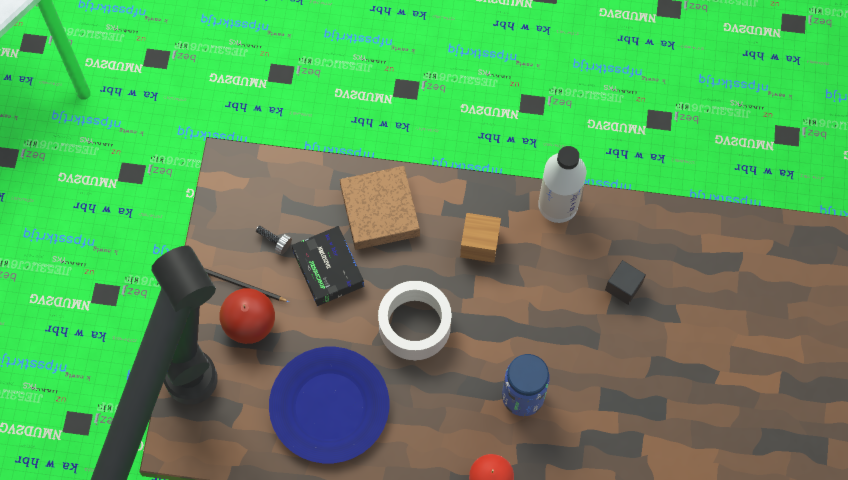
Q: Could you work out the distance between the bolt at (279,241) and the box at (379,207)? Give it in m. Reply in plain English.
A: Taking depth into account, the bolt at (279,241) and the box at (379,207) are 0.15 m apart.
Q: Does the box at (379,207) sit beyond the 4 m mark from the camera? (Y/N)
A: N.
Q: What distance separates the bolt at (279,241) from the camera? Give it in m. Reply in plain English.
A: In camera coordinates, the bolt at (279,241) has a depth of 2.31 m.
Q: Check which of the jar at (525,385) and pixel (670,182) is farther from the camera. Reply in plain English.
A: In this photo, of the jar at (525,385) and pixel (670,182), the more distant one is pixel (670,182).
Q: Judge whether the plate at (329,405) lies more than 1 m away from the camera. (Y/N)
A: Y.
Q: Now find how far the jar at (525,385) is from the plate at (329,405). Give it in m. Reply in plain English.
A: The estimated distance from the jar at (525,385) to the plate at (329,405) is 0.29 m.
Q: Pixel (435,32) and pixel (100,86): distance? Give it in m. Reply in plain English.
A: The direct distance between pixel (435,32) and pixel (100,86) works out to 0.72 m.
